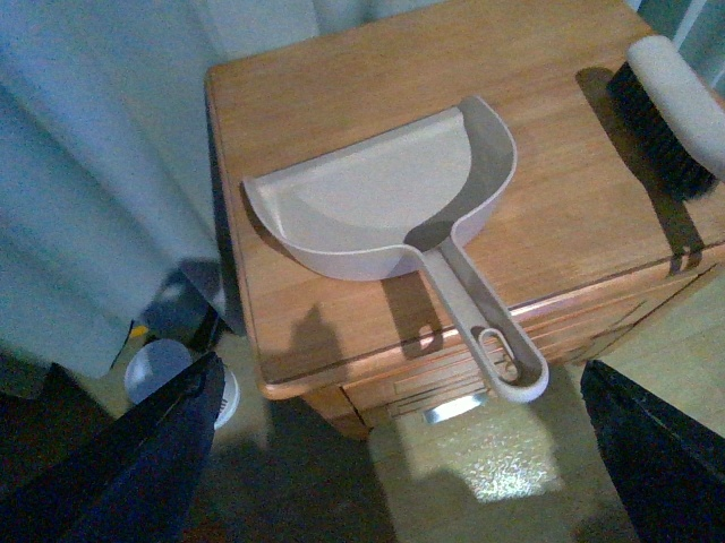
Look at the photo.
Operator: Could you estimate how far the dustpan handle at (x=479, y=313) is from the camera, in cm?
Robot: 27.9
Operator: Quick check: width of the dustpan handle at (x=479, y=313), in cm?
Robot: 3.0
